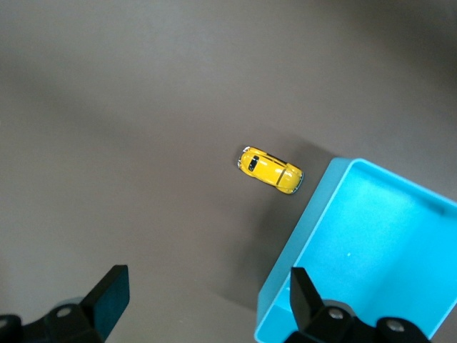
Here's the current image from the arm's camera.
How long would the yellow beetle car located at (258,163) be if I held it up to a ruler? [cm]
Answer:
11
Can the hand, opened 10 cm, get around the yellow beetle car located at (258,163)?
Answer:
yes
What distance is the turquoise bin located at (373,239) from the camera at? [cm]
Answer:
49
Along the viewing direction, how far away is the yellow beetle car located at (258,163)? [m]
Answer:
0.44
